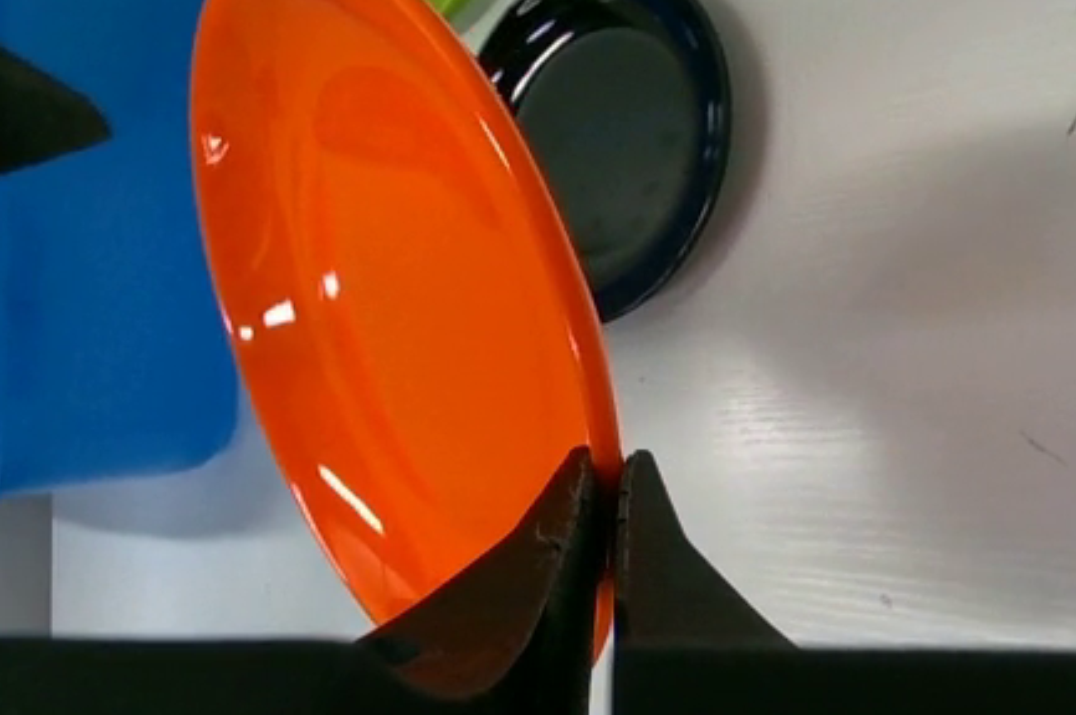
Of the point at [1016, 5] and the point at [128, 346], the point at [1016, 5] is lower.
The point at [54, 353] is 0.112 metres above the work surface.
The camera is 0.301 metres above the work surface.
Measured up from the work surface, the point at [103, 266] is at 0.086 metres.
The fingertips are 0.187 metres off the work surface.
